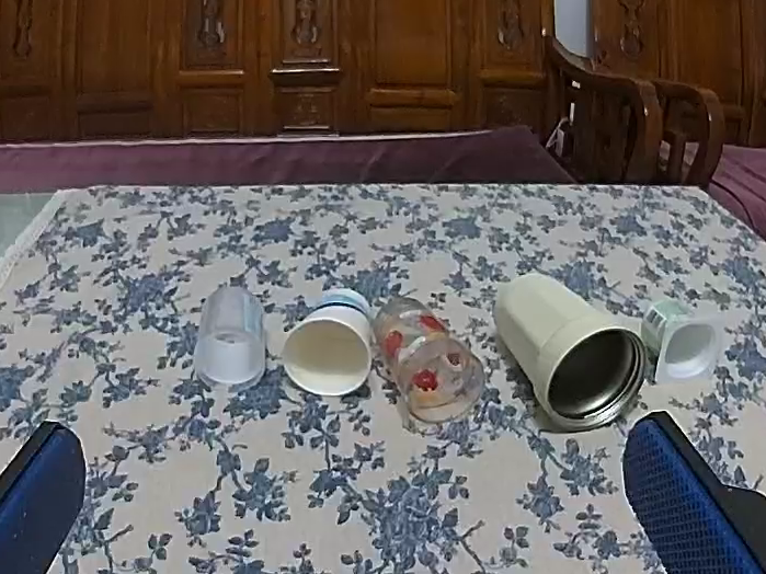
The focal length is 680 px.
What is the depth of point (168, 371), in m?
0.560
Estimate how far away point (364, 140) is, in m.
1.485
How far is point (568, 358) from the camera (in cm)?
52.9
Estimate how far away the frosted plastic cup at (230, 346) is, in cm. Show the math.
Actual size ≈ 8.7 cm
Opposite edges: (230, 285), (230, 386)
Size in the image = 386 − 285 = 101 px
Distance = focal length × actual size ÷ size in the image = 680 × 8.7 ÷ 101 = 58.6 cm
